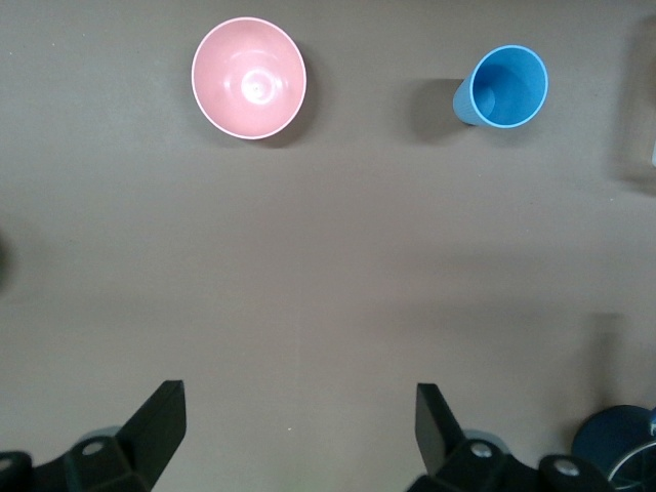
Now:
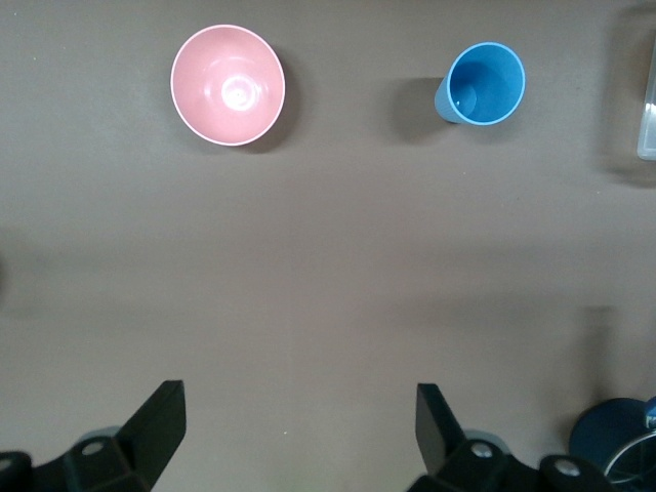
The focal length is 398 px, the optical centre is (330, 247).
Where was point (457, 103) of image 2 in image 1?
[477, 104]
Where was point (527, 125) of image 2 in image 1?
[544, 130]
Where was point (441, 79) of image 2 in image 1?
[461, 80]
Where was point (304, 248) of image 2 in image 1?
[317, 245]
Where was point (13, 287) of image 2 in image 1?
[21, 274]
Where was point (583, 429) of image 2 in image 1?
[587, 435]
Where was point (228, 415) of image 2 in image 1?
[232, 410]
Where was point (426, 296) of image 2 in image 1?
[437, 297]
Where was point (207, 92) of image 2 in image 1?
[227, 85]
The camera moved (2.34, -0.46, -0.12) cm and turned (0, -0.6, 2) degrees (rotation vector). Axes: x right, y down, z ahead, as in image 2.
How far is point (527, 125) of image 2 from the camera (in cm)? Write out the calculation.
Match in image 1: (544, 130)
Lens distortion: small
Without the rotation = (544, 130) rotated by (0, 0.6, -2) degrees = (545, 122)
Parallax in x = 545 - 527 = 18 px
Pixels from centre = 545 - 330 = 215 px
Depth = (focal length · move right - pixels from centre · move ahead) / parallax = (398 · 2.34 - 215 · (-0.12)) / 18 = (931.32 - (-25.8)) / 18 = 957.12 / 18 = 53.2 cm
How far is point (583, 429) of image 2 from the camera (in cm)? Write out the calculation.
Match in image 1: (587, 435)
Lens distortion: small
Without the rotation = (587, 435) rotated by (0, 0.6, -2) degrees = (599, 427)
Parallax in x = 599 - 583 = 16 px
Pixels from centre = 599 - 330 = 269 px
Depth = (focal length · move right - pixels from centre · move ahead) / parallax = (398 · 2.34 - 269 · (-0.12)) / 16 = (931.32 - (-32.28)) / 16 = 963.6 / 16 = 60.2 cm
